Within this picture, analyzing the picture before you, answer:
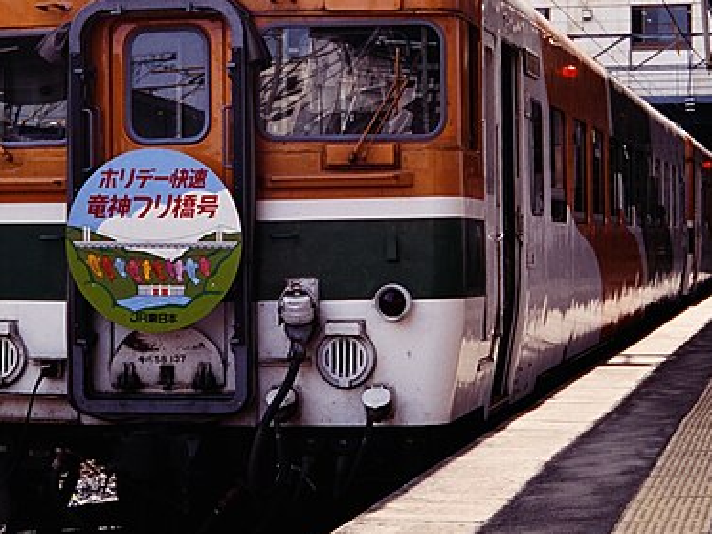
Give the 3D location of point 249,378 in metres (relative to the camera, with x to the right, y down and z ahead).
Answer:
(-0.43, 0.45, 7.23)

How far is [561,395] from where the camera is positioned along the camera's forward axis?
11879 millimetres

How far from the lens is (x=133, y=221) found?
7.20m

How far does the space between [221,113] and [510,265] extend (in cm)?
236

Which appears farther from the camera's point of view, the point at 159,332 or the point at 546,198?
the point at 546,198

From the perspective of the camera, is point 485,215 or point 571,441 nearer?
point 485,215

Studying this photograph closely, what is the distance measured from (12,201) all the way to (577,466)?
3023 mm

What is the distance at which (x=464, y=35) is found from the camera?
752cm

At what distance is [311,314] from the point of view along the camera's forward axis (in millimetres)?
7181

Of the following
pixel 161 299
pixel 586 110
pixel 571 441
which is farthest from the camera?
pixel 586 110

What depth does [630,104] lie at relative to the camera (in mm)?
16526

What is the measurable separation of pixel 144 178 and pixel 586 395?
18.0 ft

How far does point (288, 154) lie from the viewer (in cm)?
736

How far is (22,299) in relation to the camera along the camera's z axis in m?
7.55

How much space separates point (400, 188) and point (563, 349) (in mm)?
4739

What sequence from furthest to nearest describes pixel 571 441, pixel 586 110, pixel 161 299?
pixel 586 110
pixel 571 441
pixel 161 299

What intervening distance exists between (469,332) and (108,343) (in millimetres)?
1559

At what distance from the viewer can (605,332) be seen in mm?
14535

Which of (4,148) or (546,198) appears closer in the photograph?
(4,148)

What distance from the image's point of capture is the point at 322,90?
7.40 metres

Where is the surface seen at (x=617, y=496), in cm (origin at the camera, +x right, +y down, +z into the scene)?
(113, 99, 764)

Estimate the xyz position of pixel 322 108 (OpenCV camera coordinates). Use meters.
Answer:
(-0.14, -0.67, 7.40)

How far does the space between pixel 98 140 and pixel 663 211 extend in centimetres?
1305
